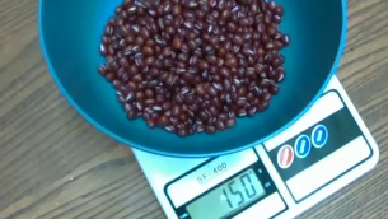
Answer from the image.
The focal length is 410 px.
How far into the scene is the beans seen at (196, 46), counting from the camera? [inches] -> 10 inches
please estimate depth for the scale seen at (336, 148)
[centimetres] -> 29 centimetres
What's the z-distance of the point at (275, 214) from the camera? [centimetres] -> 28 centimetres
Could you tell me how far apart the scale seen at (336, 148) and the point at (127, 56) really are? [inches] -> 6 inches
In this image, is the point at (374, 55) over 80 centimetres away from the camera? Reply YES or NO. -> NO
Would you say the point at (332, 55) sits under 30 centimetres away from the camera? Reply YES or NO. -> YES
